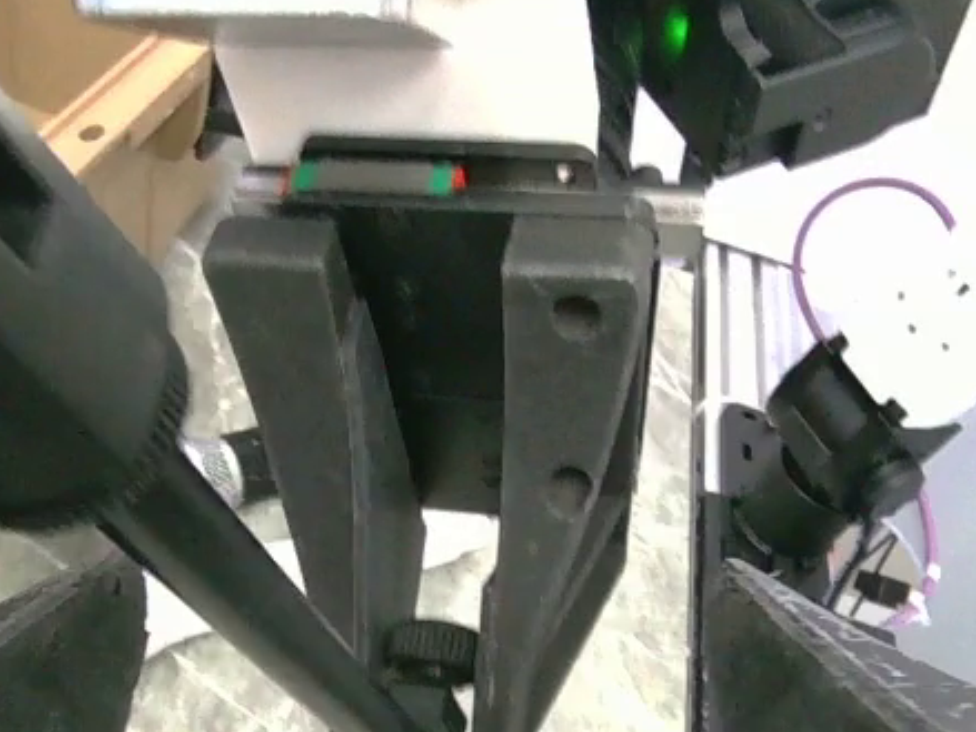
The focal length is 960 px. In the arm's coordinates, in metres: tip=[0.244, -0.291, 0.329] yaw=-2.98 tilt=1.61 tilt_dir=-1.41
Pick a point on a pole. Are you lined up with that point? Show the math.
Pole: pixel (247, 575)
Going straight down, the gripper lands at: (380, 701)
Gap right in the picture ≈ -0.026 m
Gap up in the picture ≈ -0.024 m, after correcting for the viewing angle (in raw pixels, the point is above the landing spot)
Picture right, in the arm's axes = (cos(yaw), sin(yaw)) = (cos(-2.98), sin(-2.98)) = (-0.987, -0.161)
Picture up, in the arm's axes = (-sin(yaw), cos(yaw)) = (0.161, -0.987)
Move = gap right * picture right + gap up * picture up = -0.026 * (-0.987, -0.161) + (-0.024) * (0.161, -0.987) = (0.022, 0.028) m
New position = tip + move = (0.244, -0.291) + (0.022, 0.028) = (0.266, -0.263) m
Distance to move = sqrt(0.022^2 + 0.028^2) = 0.036 m
Lined up (within 0.02 m)? 0.036 >= 0.02, so no
